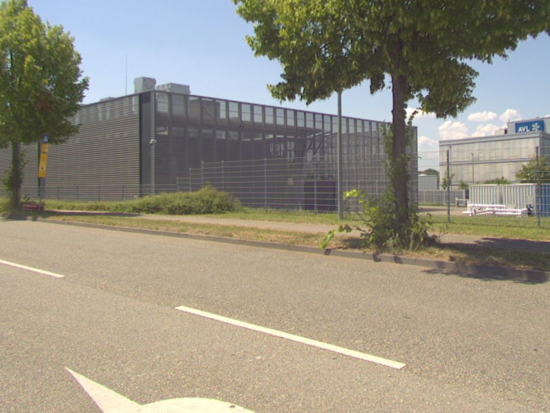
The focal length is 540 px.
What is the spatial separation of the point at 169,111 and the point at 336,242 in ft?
95.5

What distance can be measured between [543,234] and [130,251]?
8907 mm

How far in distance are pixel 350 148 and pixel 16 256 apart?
42.7m

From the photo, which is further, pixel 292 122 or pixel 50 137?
pixel 292 122

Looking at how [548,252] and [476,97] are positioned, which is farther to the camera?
[476,97]

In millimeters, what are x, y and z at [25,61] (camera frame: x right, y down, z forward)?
(-8886, -5070, 19739)

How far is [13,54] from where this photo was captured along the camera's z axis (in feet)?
67.9

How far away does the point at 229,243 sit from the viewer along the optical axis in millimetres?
11591

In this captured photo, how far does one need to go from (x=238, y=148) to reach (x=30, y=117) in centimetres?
2157

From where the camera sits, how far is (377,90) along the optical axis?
35.4 feet

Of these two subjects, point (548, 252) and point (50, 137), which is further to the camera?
point (50, 137)

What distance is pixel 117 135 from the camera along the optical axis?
39.5 m

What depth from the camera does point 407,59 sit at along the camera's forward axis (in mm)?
9311

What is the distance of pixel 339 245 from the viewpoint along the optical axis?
9.98 meters

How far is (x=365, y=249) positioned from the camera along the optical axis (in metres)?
9.28

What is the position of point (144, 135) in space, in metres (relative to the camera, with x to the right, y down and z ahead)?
(-8.69, -4.66, 36.97)

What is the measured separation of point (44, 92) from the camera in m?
20.1

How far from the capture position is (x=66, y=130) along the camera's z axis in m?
22.0

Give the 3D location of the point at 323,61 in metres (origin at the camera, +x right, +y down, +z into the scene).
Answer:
(0.96, -2.77, 10.42)

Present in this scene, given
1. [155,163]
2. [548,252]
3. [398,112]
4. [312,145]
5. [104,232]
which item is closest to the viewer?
[548,252]

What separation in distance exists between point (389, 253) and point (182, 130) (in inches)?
1209

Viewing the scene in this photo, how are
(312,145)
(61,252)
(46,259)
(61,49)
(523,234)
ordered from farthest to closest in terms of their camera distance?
(312,145) > (61,49) > (523,234) > (61,252) > (46,259)

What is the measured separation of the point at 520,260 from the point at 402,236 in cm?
209
